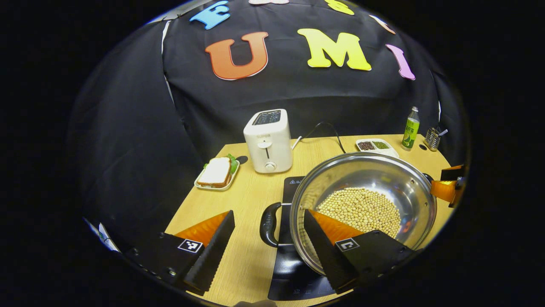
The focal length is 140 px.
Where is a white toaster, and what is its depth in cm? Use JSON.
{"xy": [268, 140], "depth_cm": 33.7}
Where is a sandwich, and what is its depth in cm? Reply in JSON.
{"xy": [217, 172], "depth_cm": 37.6}
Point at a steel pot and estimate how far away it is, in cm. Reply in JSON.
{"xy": [374, 178], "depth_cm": 21.1}
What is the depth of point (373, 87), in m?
0.425
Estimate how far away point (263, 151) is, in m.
0.357
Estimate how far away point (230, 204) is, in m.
0.316
